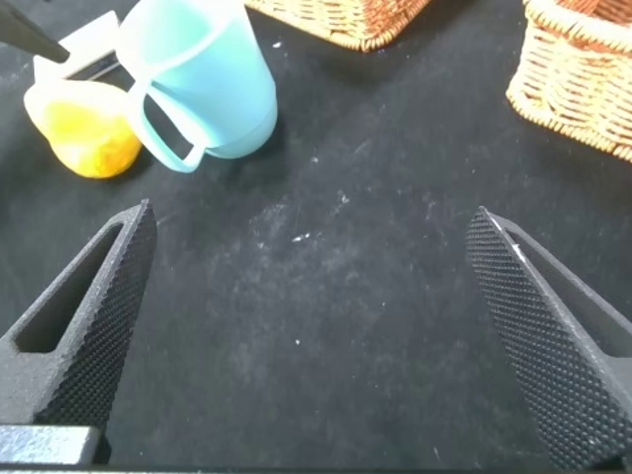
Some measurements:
Question: Estimate depth: the spot at (302, 104). Use m. Tell me briefly.
Answer: Measured from the camera, the spot at (302, 104) is 0.316m away.

Question: what's the gap in depth from the spot at (408, 134) to the spot at (78, 67)
Use m. Answer in a sentence.
Answer: The spot at (78, 67) is farther from the camera than the spot at (408, 134) by 0.111m.

Question: What's the length of the vector from the spot at (408, 134) to the spot at (302, 104)? Use m. Answer in a sentence.
Answer: As the crow flies, the spot at (408, 134) to the spot at (302, 104) is 0.083m.

Question: In the actual world, the spot at (78, 67) is how far from the spot at (565, 411)? Use m. Answer in a sentence.
Answer: Taking depth into account, the spot at (78, 67) and the spot at (565, 411) are 0.455m apart.

Question: the spot at (281, 97) further than 0.2m from cam
Answer: yes

Question: In the actual world, the spot at (358, 206) is how far from the spot at (281, 97)? Use m. Tell me briefly.
Answer: Straight-line distance, the spot at (358, 206) to the spot at (281, 97): 0.117m.

Question: What is the depth value of the spot at (70, 108)? Use m. Answer in a sentence.
Answer: Relative to the camera, the spot at (70, 108) sits at a depth of 0.285m.

Question: Quick one: depth of the spot at (565, 411)? Use m. Answer in a sentence.
Answer: The picture puts the spot at (565, 411) at a depth of 0.087m.

